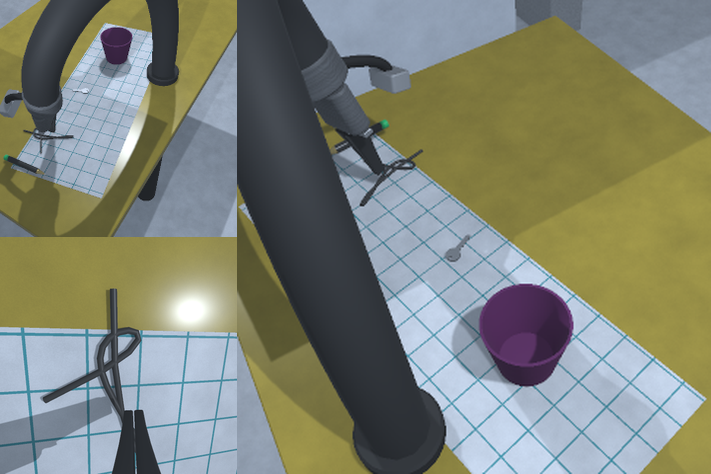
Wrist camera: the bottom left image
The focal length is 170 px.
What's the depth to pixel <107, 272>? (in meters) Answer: 0.105 meters
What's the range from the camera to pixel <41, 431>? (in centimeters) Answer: 11.9 centimeters
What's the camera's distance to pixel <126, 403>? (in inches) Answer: 4.9 inches
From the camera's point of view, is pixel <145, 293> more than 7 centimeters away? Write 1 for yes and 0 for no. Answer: 1
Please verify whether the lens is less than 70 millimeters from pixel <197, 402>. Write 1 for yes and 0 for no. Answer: 0
